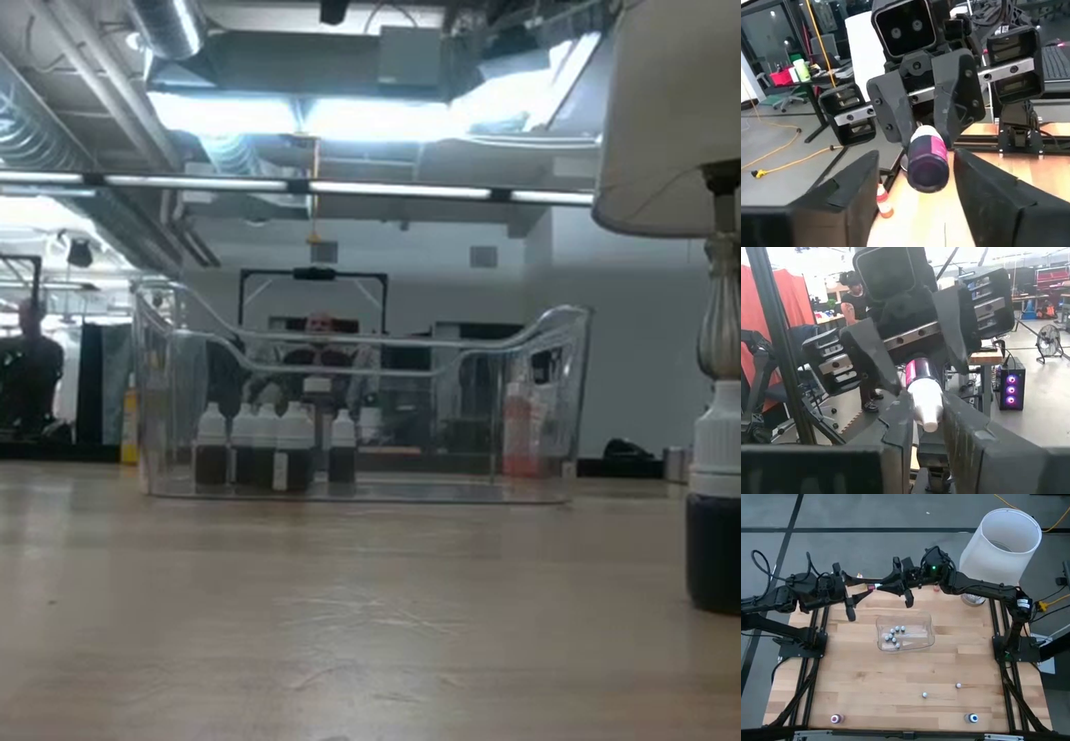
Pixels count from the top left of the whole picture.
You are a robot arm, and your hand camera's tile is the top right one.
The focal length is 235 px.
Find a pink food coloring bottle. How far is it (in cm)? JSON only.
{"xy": [926, 160], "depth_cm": 9.9}
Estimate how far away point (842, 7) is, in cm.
414.3
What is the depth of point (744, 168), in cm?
289.0
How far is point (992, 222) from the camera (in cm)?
7.3
